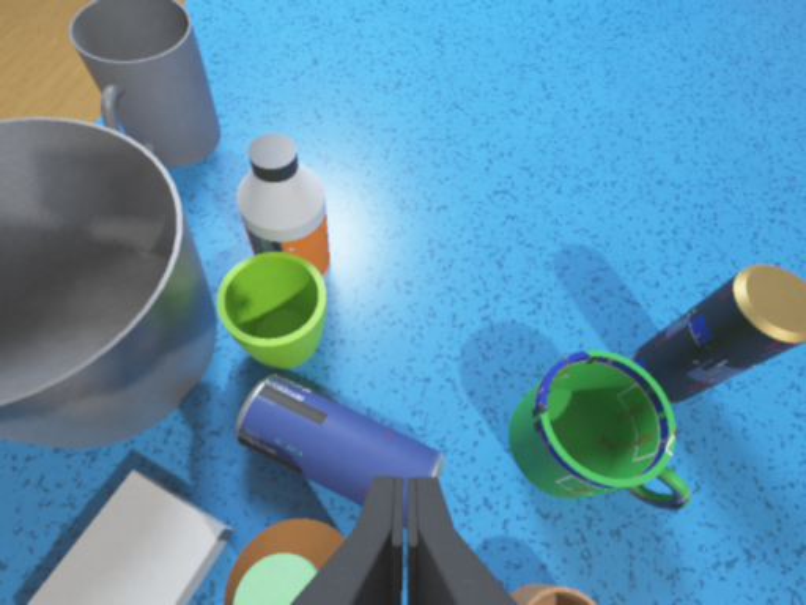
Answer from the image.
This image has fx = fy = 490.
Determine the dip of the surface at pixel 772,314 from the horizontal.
1 deg

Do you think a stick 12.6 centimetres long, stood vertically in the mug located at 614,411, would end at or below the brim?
No

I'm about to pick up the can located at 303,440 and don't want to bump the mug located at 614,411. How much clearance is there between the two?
5.6 centimetres

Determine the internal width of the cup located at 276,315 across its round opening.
6.3 centimetres

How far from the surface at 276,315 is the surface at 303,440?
12.5 centimetres

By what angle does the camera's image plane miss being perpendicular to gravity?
28 deg

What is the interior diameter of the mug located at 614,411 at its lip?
7.8 centimetres

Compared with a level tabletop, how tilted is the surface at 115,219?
84 deg

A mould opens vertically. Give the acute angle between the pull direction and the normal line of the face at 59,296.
0 deg

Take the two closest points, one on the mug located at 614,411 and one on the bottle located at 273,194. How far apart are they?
18.6 centimetres

